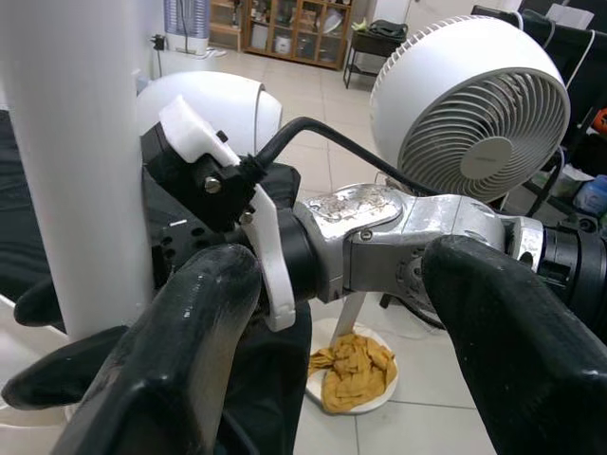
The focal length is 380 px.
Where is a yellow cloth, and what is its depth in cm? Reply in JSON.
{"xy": [356, 365], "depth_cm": 94.7}
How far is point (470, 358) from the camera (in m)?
0.080
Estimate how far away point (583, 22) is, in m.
0.893
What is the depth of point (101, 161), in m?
0.135
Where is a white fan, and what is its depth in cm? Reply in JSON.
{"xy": [474, 123], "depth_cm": 47.6}
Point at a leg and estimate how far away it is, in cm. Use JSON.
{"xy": [75, 170], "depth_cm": 13.3}
